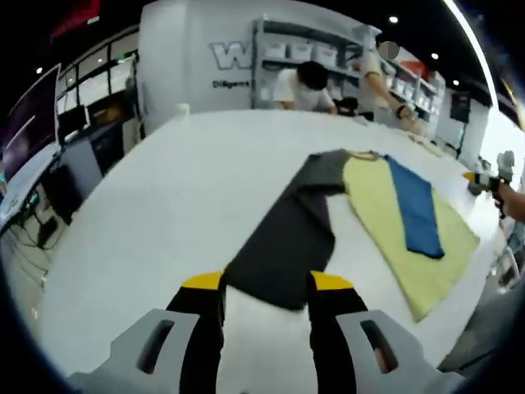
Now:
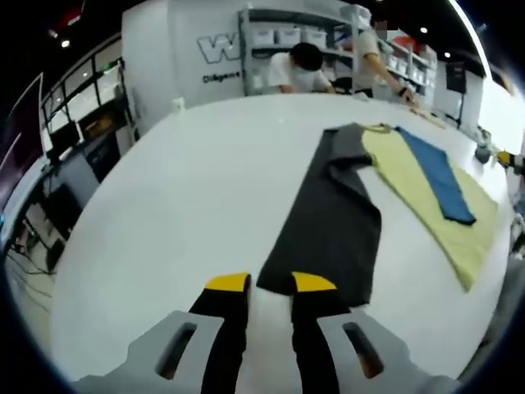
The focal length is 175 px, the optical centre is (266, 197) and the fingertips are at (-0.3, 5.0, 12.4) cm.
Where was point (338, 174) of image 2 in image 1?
[306, 199]
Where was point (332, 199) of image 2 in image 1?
[295, 222]
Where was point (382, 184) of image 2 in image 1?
[349, 212]
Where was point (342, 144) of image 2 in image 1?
[320, 171]
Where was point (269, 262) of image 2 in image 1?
[229, 270]
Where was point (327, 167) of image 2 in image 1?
[298, 192]
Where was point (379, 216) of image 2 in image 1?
[333, 242]
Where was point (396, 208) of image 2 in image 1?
[357, 235]
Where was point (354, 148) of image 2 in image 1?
[331, 175]
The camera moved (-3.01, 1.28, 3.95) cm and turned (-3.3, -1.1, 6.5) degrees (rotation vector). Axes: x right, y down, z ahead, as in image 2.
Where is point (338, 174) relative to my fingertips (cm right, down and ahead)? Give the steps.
Match in image 1: (306, 199)
Lens distortion: too large to triangulate
Depth ≈ 21.5 cm
Right of the camera ≈ 9.4 cm
Down from the camera ≈ -3.0 cm
From the fingertips = (right, down, depth) − fingertips = (9.4, -3.0, 21.5) − (-0.3, 5.0, 12.4) = (9.7, -8.0, 9.1) cm
Between the fingers? no
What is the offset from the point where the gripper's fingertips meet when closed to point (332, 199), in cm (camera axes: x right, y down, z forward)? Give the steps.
Match in image 1: (295, 222)
Lens distortion: too large to triangulate
Depth ≈ 18.9 cm
Right of the camera ≈ 7.5 cm
Down from the camera ≈ 0.3 cm
From the fingertips = (right, down, depth) − fingertips = (7.5, 0.3, 18.9) − (-0.3, 5.0, 12.4) = (7.8, -4.7, 6.5) cm
Between the fingers? no
